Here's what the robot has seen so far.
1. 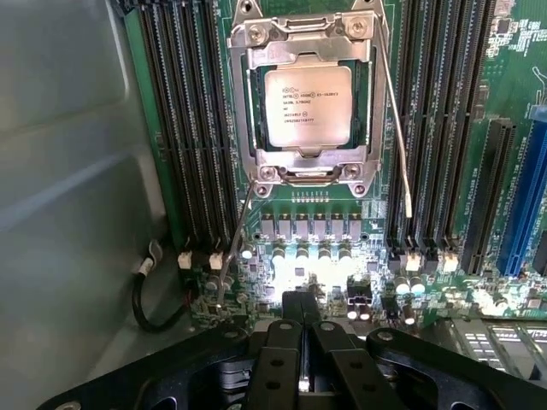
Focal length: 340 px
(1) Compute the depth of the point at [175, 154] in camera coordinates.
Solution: 195 millimeters
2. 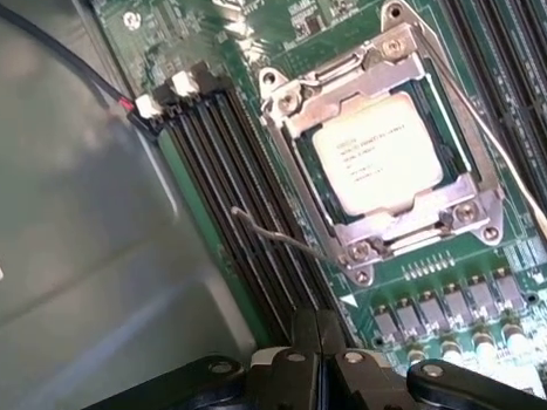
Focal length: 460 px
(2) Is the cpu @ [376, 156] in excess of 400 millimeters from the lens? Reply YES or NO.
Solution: NO
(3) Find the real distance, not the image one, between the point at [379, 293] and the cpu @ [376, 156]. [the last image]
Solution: 63 millimeters
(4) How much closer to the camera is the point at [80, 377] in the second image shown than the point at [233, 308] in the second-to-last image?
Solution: 107 millimeters
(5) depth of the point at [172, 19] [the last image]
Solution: 204 millimeters
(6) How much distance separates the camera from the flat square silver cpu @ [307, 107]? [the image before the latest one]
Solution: 170 millimeters
